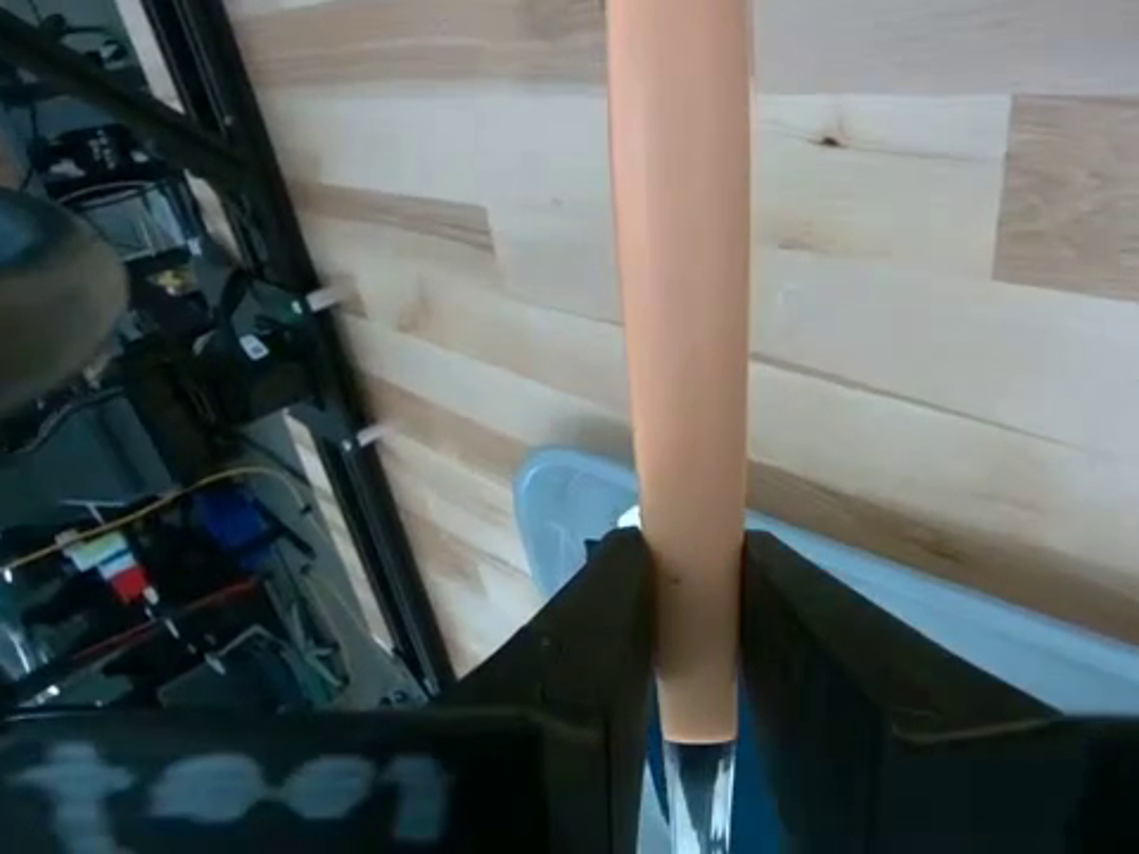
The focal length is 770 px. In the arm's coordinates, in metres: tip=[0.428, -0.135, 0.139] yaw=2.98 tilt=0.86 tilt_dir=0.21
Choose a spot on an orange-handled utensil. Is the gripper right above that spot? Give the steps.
Orange-handled utensil: pixel (682, 309)
Going straight down, the gripper lands at: (1105, 279)
Error right in the picture ≈ 0.000 m
Error up in the picture ≈ 0.043 m, ignoring height (the point only appears below the landing spot because of the viewpoint)
Picture right, in the arm's axes = (cos(yaw), sin(yaw)) = (cos(2.98), sin(2.98)) = (-0.987, 0.161)
Picture up, in the arm's axes = (-sin(yaw), cos(yaw)) = (-0.161, -0.987)
Move = error right × picture right + error up × picture up = 0.000 × (-0.987, 0.161) + 0.043 × (-0.161, -0.987) = (-0.007, -0.042) m
Target = tip + move = (0.428, -0.135) + (-0.007, -0.042) = (0.421, -0.177) m
Distance to move = √((-0.007)² + (-0.042)²) = 0.043 m
Lined up (within 0.02 m)? 0.043 ≥ 0.02, so no
